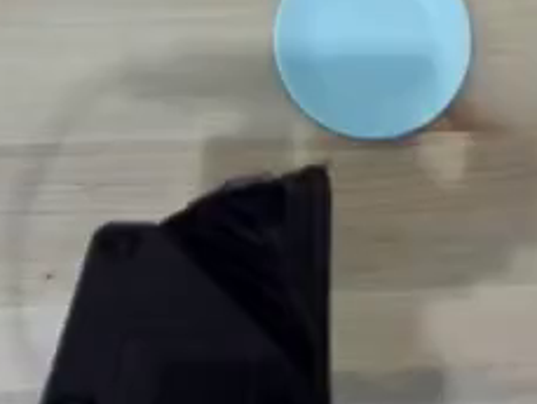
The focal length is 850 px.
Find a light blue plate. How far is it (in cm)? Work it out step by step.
Location: (371, 19)
Endpoints: (275, 41), (470, 41)
Span in pixels = 470 - 275 = 195 px
Physical span ≈ 11.3 cm
Distance from the camera = focal length * physical span / span in pixels = 850 * 11.3 / 195 = 49.3 cm
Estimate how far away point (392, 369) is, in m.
0.499
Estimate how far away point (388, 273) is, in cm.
50.0
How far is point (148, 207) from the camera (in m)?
0.490
